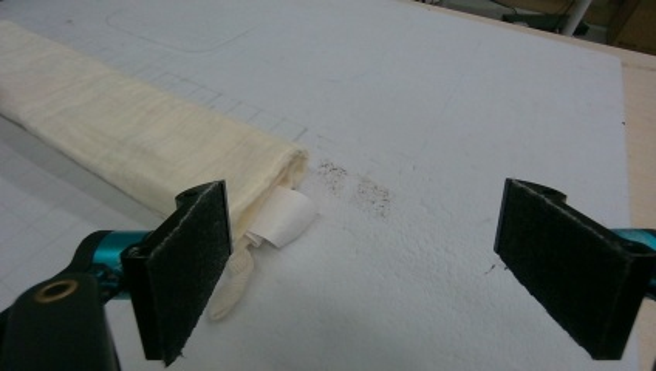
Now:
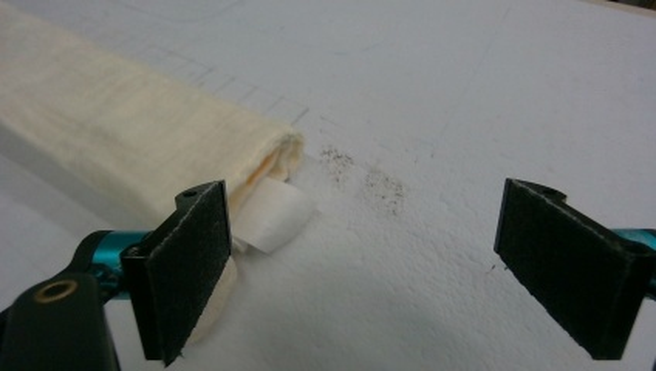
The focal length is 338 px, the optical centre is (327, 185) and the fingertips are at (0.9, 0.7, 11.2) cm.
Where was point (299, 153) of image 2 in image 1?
[303, 166]
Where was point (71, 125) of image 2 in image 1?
[113, 143]
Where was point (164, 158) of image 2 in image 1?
[197, 170]
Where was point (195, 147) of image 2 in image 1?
[222, 161]
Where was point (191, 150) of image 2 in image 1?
[219, 163]
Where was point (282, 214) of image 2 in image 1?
[291, 215]
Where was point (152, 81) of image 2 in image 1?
[177, 105]
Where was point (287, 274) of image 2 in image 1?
[293, 264]
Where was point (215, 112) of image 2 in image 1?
[235, 131]
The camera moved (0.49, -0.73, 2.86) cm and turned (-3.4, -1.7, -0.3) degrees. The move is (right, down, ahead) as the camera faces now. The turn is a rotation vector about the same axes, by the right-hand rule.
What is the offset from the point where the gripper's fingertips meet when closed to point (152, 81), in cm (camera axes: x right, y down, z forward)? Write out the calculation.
In image 1: (177, 105)
Lens distortion: small
Without the rotation = (177, 105) rotated by (3.4, 1.7, 0.3) degrees = (187, 84)
Disparity in x = 187 - 152 = 35 px
Pixels from centre = 187 - 327 = -140 px
Depth = (focal length * move right - pixels from centre * move ahead) / disparity = (338 * 0.49 - (-140) * 2.86) / 35 = (165.62 - (-400.4)) / 35 = 566.02 / 35 = 16.2 cm
Right of the camera = (x - centre x) * depth / focal length = (152 - 327) * 16.2 / 338 = -8.4 cm
Down from the camera = (y - centre y) * depth / focal length = (81 - 185) * 16.2 / 338 = -5.0 cm
From the fingertips = (right, down, depth) - fingertips = (-8.4, -5.0, 16.2) - (0.9, 0.7, 11.2) = (-9.3, -5.7, 5.0) cm
If I closed now, would that point be between the fingertips? no
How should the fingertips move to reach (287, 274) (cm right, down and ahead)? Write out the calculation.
In image 1: (293, 264)
Lens distortion: small
Without the rotation = (293, 264) rotated by (3.4, 1.7, 0.3) degrees = (303, 243)
Disparity in y = 243 - 274 = -31 px
Pixels from centre = 243 - 185 = 58 px
Depth = (focal length * move down - pixels from centre * move ahead) / disparity = (338 * (-0.73) - 58 * 2.86) / (-31) = (-246.74 - 165.88) / (-31) = -412.62 / (-31) = 13.3 cm
Right of the camera = (x - centre x) * depth / focal length = (287 - 327) * 13.3 / 338 = -1.6 cm
Down from the camera = (y - centre y) * depth / focal length = (274 - 185) * 13.3 / 338 = 3.5 cm
From the fingertips = (right, down, depth) - fingertips = (-1.6, 3.5, 13.3) - (0.9, 0.7, 11.2) = (-2.5, 2.8, 2.1) cm
If I closed now, would that point be between the fingertips? no
